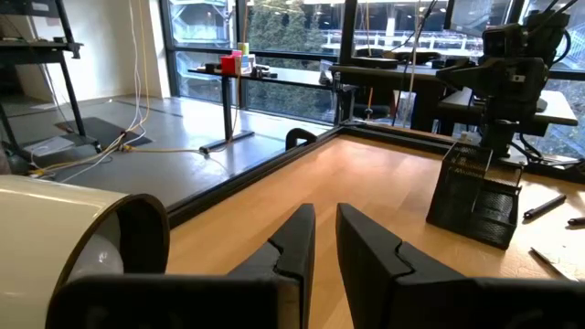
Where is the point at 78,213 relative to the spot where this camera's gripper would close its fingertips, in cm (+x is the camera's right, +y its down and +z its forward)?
(-12.4, 0.5, 4.4)

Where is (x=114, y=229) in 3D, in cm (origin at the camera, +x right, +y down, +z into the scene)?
(-13.6, 4.7, 22.1)

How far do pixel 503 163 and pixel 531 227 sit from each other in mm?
209

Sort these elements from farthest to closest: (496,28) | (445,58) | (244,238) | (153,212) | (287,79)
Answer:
(287,79) → (445,58) → (496,28) → (244,238) → (153,212)

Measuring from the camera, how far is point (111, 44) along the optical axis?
4.233 m

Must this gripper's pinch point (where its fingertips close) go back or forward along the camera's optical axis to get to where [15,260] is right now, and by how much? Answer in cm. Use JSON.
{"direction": "forward", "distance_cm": 2.9}

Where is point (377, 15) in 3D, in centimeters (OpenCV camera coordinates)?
(77.5, -142.7, 275.1)

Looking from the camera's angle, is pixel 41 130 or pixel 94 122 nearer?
pixel 41 130

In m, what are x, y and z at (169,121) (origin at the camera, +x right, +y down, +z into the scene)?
(-1.584, -0.584, 3.716)

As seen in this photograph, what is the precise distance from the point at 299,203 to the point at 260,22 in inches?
146.86

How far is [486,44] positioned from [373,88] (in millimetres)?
620

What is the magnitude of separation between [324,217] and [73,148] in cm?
299.4

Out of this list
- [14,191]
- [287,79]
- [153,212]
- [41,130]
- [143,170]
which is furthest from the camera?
[41,130]

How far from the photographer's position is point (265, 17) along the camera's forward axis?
3.628m

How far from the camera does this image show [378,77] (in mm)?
1043

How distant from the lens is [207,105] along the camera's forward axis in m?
4.525

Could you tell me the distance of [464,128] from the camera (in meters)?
0.985

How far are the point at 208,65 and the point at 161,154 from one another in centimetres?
94.6

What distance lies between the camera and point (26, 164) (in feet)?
7.937

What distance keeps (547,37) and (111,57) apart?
510.3cm

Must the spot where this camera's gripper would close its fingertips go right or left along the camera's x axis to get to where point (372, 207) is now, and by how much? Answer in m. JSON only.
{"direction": "right", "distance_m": 0.112}

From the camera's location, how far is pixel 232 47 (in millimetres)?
4117

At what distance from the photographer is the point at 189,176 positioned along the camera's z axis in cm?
239.8

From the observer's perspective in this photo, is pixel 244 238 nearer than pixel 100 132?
Yes

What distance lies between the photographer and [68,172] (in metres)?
2.377

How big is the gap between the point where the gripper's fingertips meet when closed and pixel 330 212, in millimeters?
347

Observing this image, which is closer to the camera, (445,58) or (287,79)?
(445,58)
